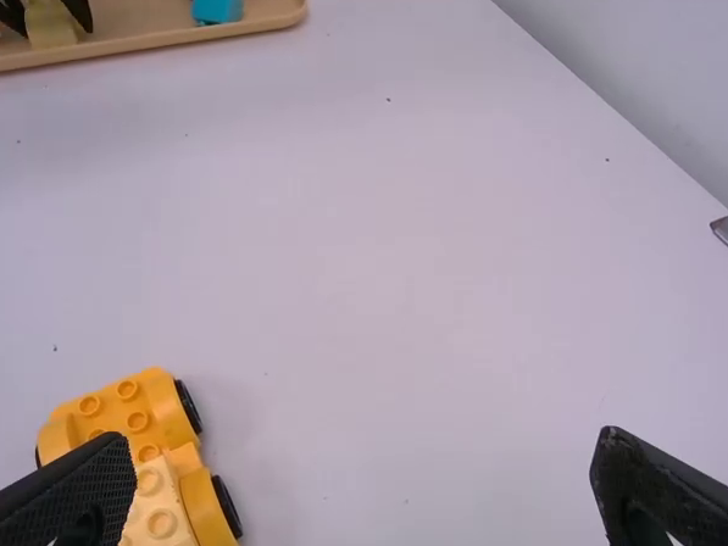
[request] Let me know the depth of the spot at (535, 425). I need it in centimeters. Number only.
[reply] 24.0
[request] Checking: how far is the spot at (484, 42) from my camera right now, in centimeters? Number only.
[reply] 45.0
[request] Give me the depth of the spot at (132, 20). I need it in centimeters. Number only.
[reply] 41.2
[request] Work out how far the spot at (22, 469) is from the camera's viewpoint. I need it in centimeters. Number only.
[reply] 20.6
[request] What's the camera's distance to the spot at (55, 32), in centimeters? Number only.
[reply] 36.5
[request] How far does the spot at (416, 221) lie from the point of view of this shot, in centimeters? Number only.
[reply] 31.2
